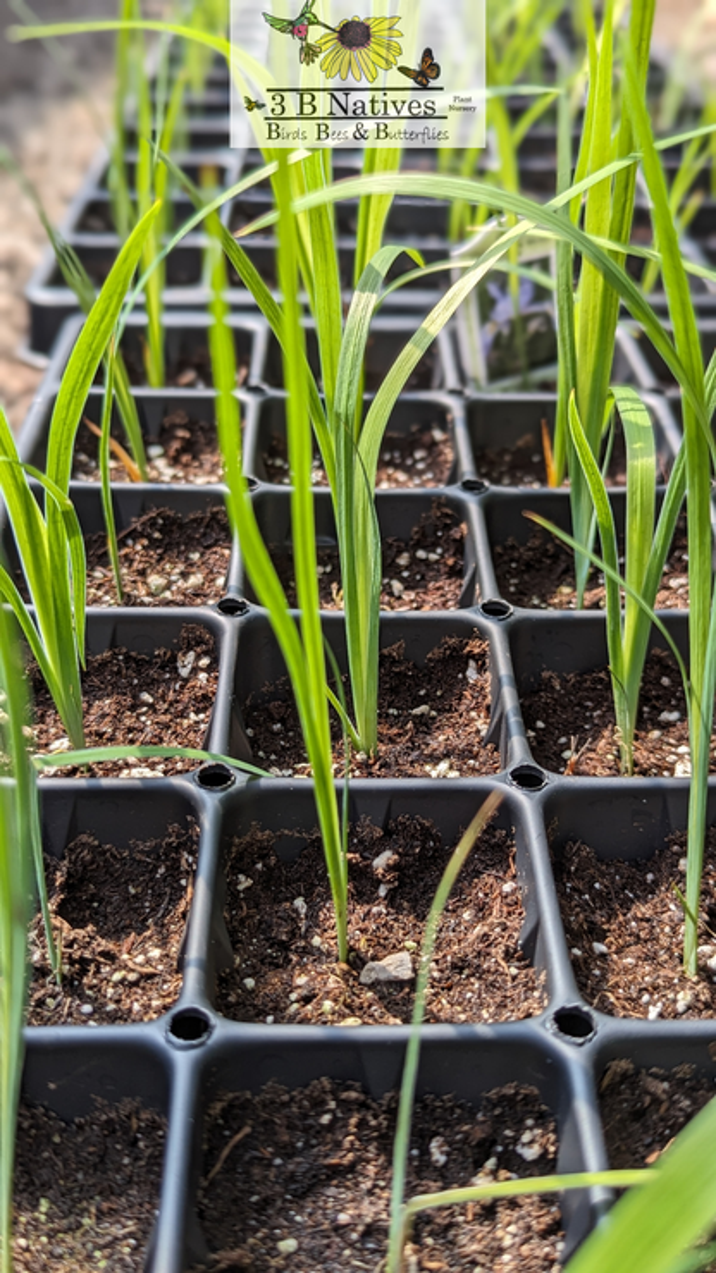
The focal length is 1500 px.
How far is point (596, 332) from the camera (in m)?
0.316
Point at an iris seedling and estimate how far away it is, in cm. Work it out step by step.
Pixel: (637, 547)
Opposite edges: (623, 386), (630, 771)
Apparent size = sqrt((630 - 623)**2 + (771 - 386)**2) = 385 px
Actual size ~ 7.5 cm
Distance from the camera = focal length * actual size / apparent size = 1500 * 7.5 / 385 = 29.2 cm
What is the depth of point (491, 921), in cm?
27.9
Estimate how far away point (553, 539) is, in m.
0.368
